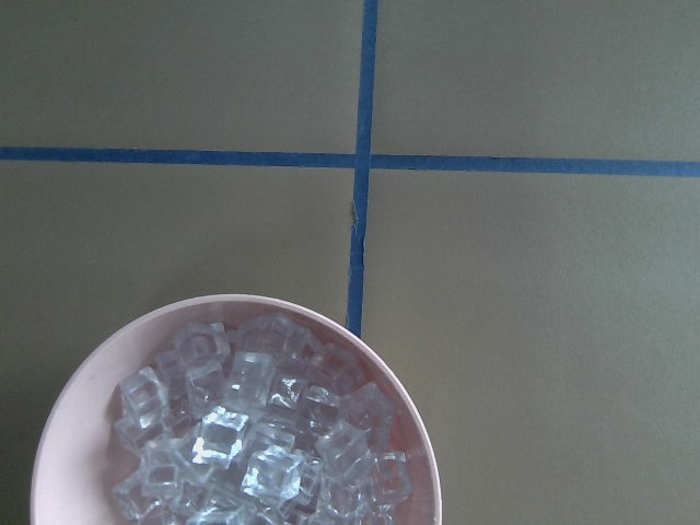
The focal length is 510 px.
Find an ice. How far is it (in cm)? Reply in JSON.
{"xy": [144, 394], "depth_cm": 28.8}
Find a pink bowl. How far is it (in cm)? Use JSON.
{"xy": [81, 462], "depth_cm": 28.0}
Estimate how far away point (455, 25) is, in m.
0.354
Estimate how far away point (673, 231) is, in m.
0.332
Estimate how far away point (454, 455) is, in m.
0.332
